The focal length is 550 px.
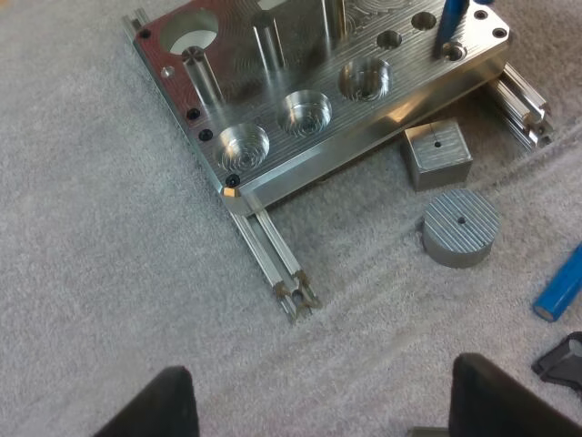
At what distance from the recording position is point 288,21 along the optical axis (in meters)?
0.439

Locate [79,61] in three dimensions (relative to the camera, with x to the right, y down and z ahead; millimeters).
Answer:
(-211, -158, 529)

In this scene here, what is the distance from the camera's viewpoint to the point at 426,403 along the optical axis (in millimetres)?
362

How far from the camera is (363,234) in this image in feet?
1.371

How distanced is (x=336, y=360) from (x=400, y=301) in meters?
0.061

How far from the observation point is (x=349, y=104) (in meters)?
0.399

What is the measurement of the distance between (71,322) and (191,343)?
0.315 feet

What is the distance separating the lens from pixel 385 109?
39.6cm

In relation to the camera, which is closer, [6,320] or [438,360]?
[438,360]

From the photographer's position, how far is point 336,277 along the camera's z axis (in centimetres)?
40.6

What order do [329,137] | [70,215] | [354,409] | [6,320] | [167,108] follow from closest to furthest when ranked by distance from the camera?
[354,409]
[329,137]
[6,320]
[70,215]
[167,108]

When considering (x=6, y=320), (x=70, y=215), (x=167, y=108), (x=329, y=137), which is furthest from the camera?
(x=167, y=108)

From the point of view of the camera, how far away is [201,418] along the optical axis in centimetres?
37.7

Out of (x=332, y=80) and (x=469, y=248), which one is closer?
(x=469, y=248)

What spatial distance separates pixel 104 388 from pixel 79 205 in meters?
0.155

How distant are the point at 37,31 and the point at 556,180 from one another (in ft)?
1.637

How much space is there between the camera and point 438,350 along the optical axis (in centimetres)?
37.5

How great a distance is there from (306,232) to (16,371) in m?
0.235

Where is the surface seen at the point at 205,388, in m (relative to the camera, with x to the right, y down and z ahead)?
(-0.067, 0.110, 0.384)

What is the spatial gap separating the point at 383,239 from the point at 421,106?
0.103 m

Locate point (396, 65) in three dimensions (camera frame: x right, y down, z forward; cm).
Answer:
(6.9, -12.0, 40.8)

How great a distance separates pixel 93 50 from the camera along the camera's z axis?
0.533m
